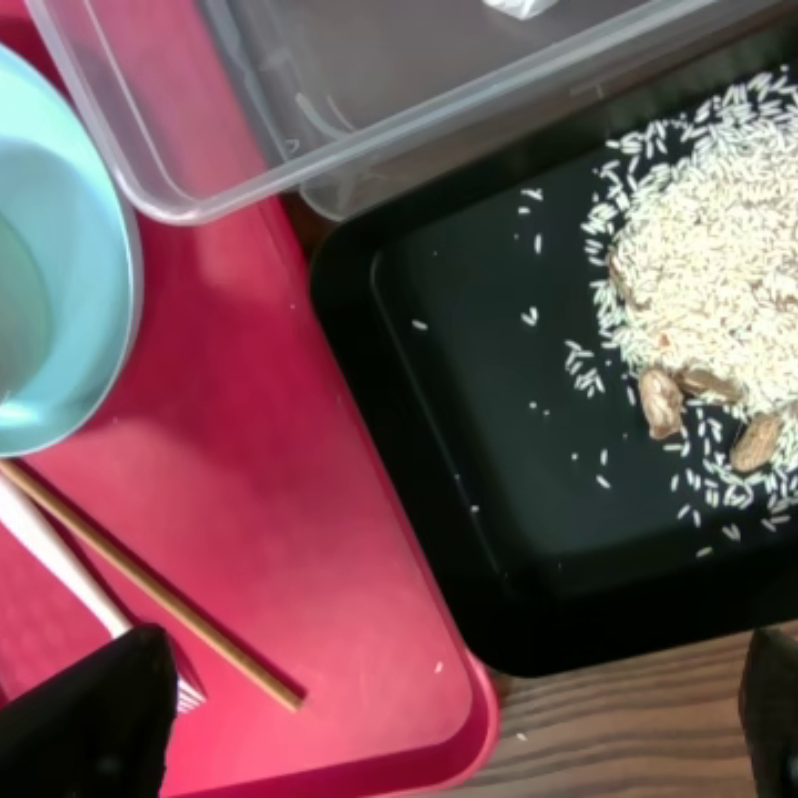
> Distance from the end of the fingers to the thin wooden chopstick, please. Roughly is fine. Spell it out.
thirty-three centimetres
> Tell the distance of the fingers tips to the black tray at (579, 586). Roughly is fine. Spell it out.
twenty-two centimetres
